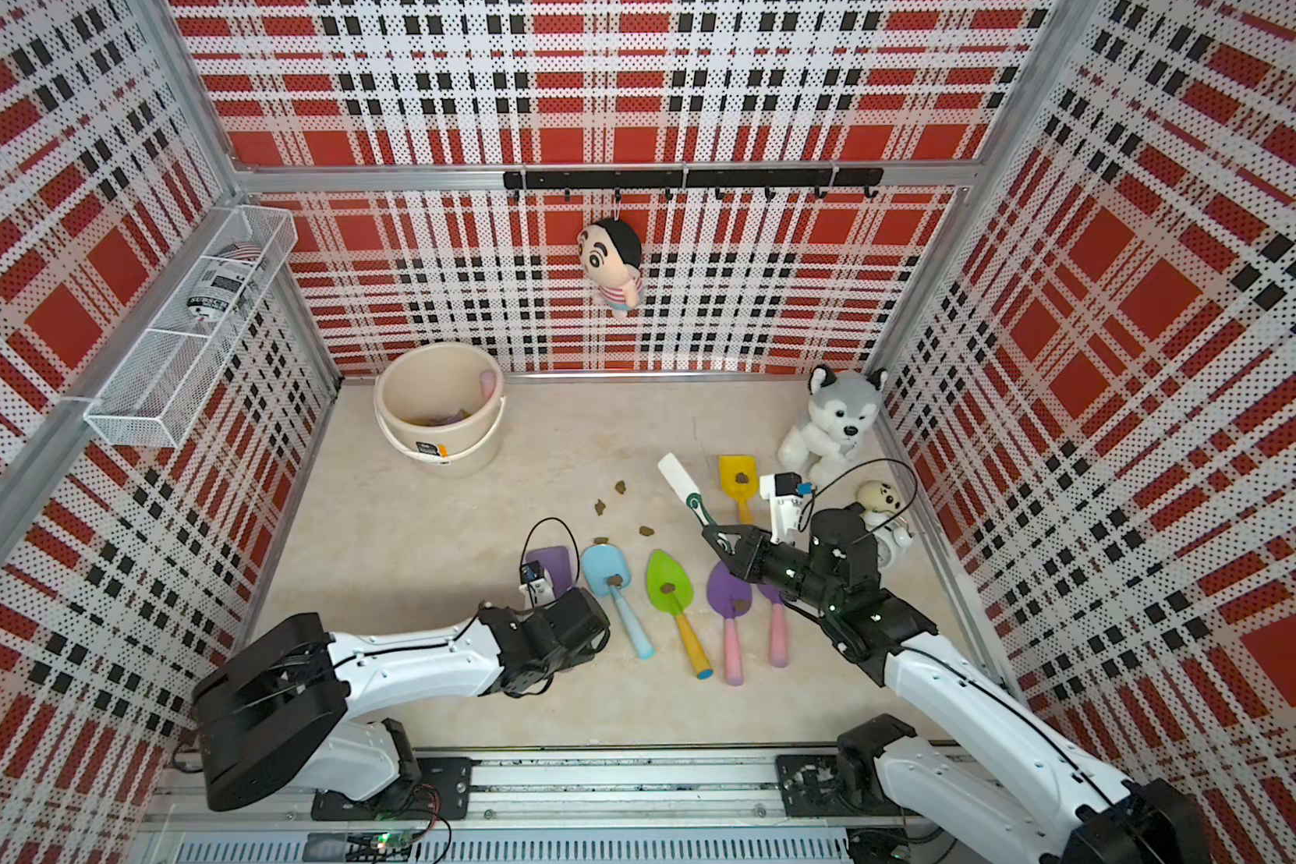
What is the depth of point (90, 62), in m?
0.669
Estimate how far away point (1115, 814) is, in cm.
42.0
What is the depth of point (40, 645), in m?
0.600
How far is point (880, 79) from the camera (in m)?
0.822
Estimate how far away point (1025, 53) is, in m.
0.801
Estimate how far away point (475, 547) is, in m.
0.984
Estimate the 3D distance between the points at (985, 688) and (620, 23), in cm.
87.2
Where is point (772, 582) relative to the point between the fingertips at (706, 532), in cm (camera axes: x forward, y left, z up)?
-9.7, -5.9, -4.4
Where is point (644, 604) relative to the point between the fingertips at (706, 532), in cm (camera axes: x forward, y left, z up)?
12.0, 7.4, -13.7
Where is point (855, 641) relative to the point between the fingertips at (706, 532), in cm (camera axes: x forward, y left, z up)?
-21.0, -10.7, -7.5
